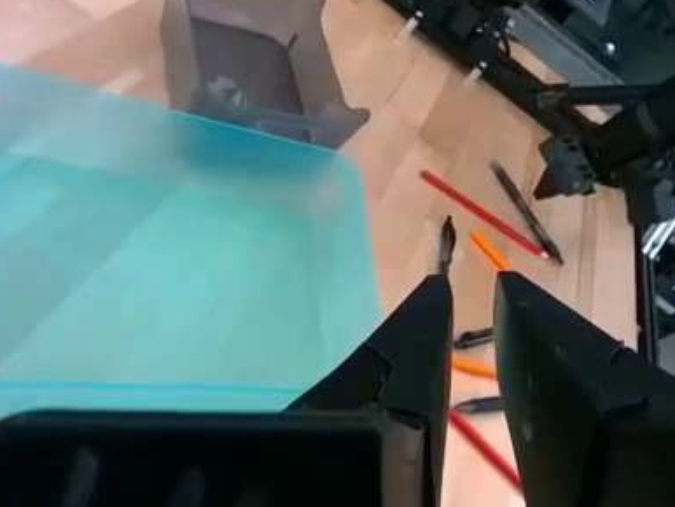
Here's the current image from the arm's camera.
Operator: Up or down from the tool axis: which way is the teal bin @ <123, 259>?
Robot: To aim directly at the teal bin @ <123, 259>, the end effector must shift, in its own frame, down.
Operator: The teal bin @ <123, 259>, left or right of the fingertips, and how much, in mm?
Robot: The lateral offset of the teal bin @ <123, 259> from the gripper fingertips is 195 millimetres to the left.
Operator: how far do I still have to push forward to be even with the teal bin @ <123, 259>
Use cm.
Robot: Along the tool axis, the teal bin @ <123, 259> sits beyond the tool tip by 23.3 centimetres.
